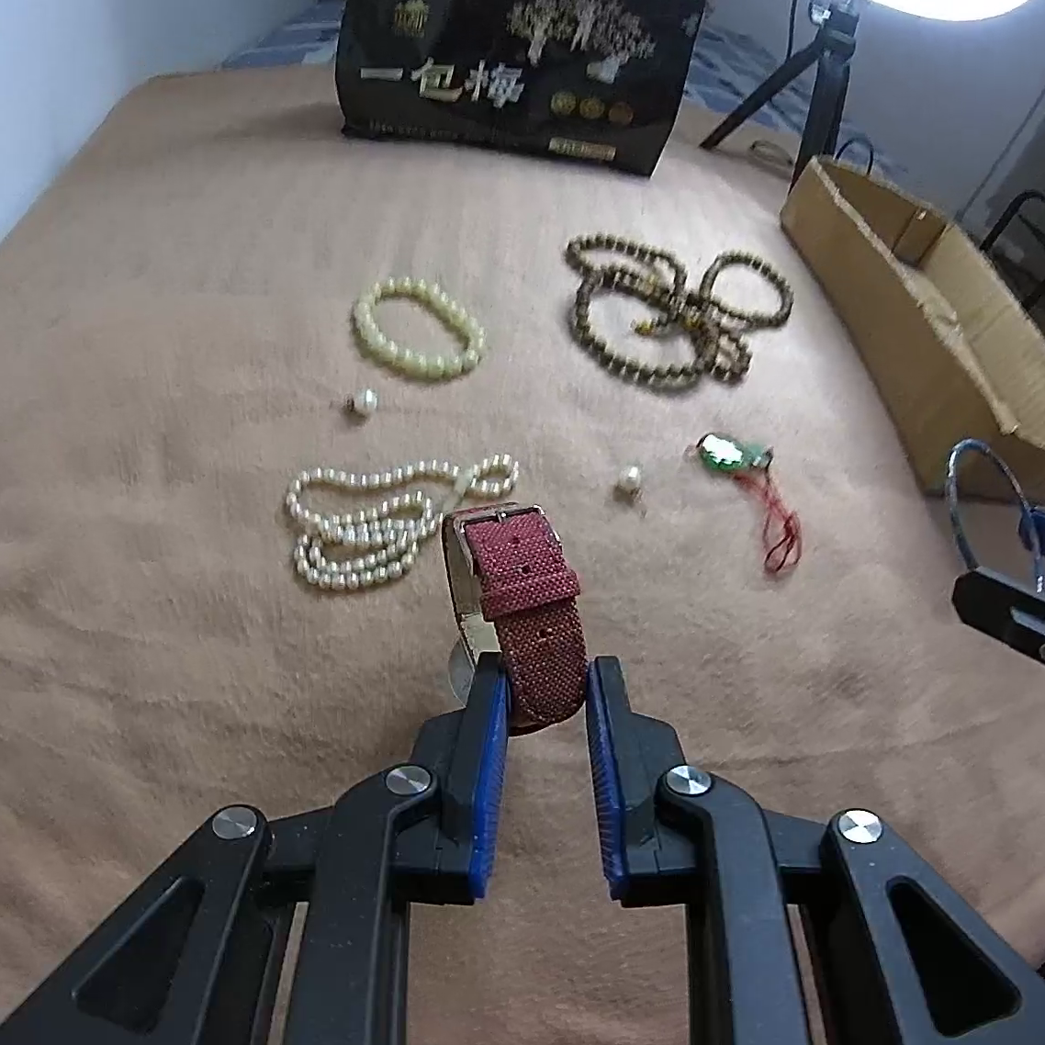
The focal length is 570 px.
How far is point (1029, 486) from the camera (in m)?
0.24
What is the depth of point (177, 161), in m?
0.28
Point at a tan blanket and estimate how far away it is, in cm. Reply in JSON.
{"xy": [80, 651], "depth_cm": 14.6}
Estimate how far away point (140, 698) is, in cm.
14.6
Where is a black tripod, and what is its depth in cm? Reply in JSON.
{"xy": [825, 99], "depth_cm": 30.2}
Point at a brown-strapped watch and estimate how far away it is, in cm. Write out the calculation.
Position in the image: (513, 584)
Edges: (495, 505), (546, 724)
Size in the image = sqrt((546 - 495)^2 + (724 - 505)^2) = 225 px
Physical size ≈ 4.9 cm
Distance from the camera = focal length * physical size / size in the image = 570 * 4.9 / 225 = 12.4 cm
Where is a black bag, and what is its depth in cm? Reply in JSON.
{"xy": [554, 54], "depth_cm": 27.8}
